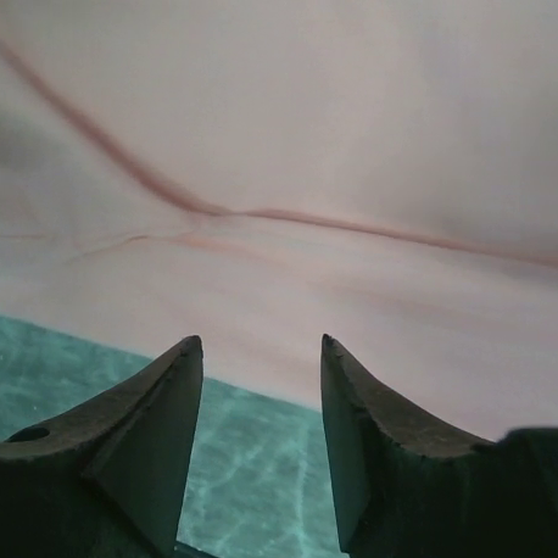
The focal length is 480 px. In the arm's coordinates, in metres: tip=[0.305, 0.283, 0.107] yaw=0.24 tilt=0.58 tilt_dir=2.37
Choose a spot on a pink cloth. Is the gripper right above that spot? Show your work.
Pink cloth: at (417, 182)
Going straight down, the gripper lands at: (331, 257)
Gap right in the picture ≈ 0.036 m
Gap up in the picture ≈ 0.039 m
Picture right, in the arm's axes = (cos(yaw), sin(yaw)) = (cos(0.24), sin(0.24)) = (0.971, 0.238)
Picture up, in the arm's axes = (-sin(yaw), cos(yaw)) = (-0.238, 0.971)
Move = gap right × picture right + gap up × picture up = 0.036 × (0.971, 0.238) + 0.039 × (-0.238, 0.971) = (0.026, 0.046) m
Target = tip + move = (0.305, 0.283) + (0.026, 0.046) = (0.331, 0.329) m
Distance to move = √(0.026² + 0.046²) = 0.053 m
Lined up (within 0.02 m)? 0.053 ≥ 0.02, so no
